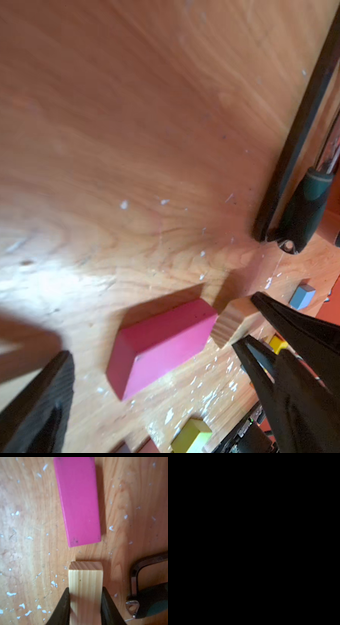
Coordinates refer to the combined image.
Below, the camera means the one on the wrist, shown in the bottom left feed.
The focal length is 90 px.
i need the depth for the plain wood block located at (86, 577)
Use millimetres. Format: JSON
Answer:
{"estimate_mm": 82}
i need the depth for the magenta block located at (79, 500)
Use millimetres. Format: JSON
Answer:
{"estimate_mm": 71}
i need the depth for point (78, 500)
Use millimetres. Format: JSON
Answer:
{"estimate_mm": 71}
i need the depth for point (58, 500)
Use millimetres. Format: JSON
Answer:
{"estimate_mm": 85}
i need the depth for point (18, 589)
Use millimetres. Format: JSON
Answer:
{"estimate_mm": 104}
i need the depth for the green-handled ratchet located at (162, 596)
Use millimetres. Format: JSON
Answer:
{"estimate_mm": 101}
